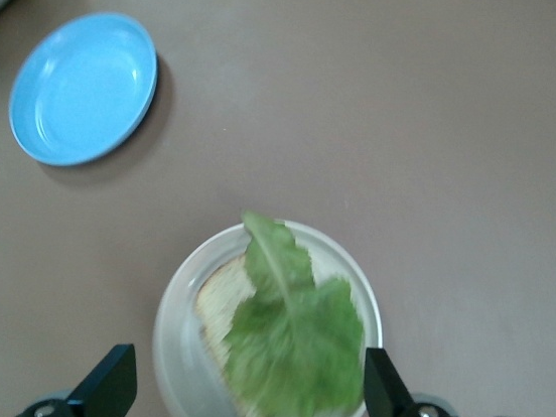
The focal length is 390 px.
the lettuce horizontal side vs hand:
right
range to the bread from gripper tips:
0.202m
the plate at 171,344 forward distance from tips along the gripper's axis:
0.182m
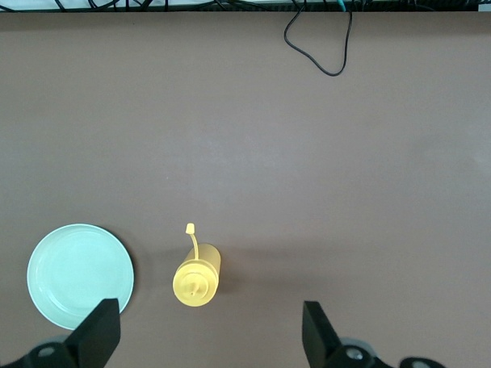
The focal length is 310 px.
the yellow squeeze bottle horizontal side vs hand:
left
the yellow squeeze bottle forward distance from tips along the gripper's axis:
0.253m
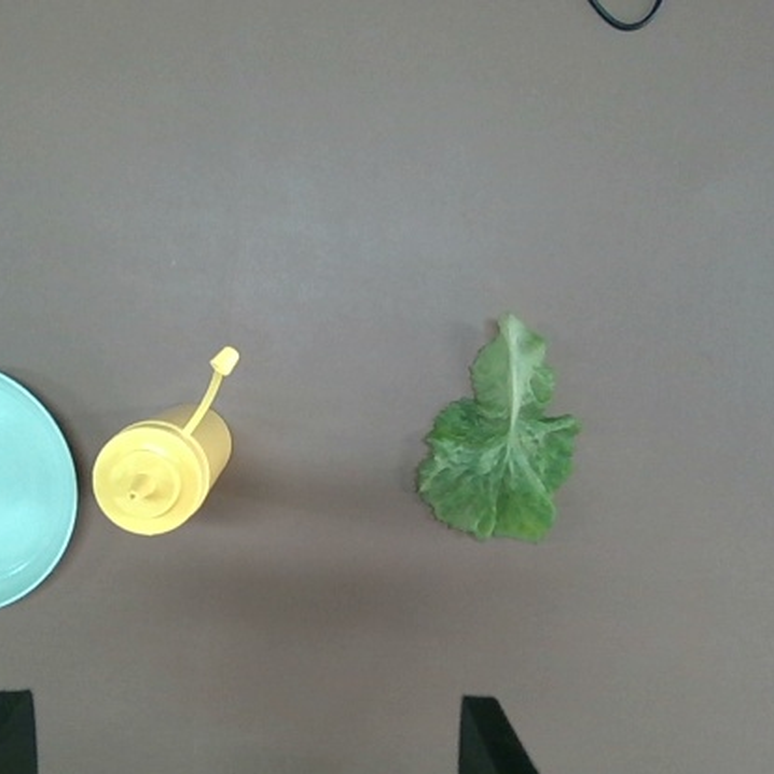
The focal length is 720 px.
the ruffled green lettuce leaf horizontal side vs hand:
right
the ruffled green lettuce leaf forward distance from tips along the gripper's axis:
0.386m
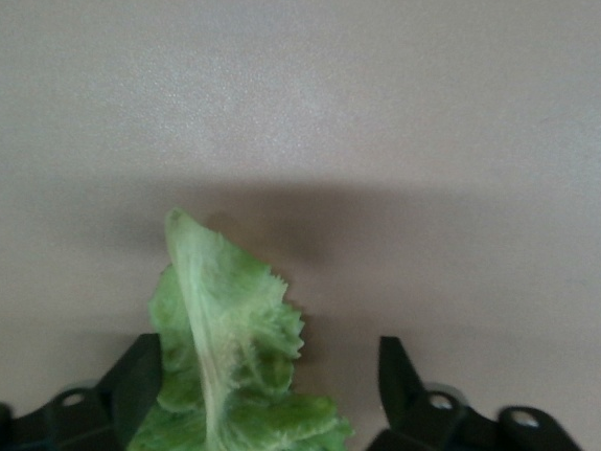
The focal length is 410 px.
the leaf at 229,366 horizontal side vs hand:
left
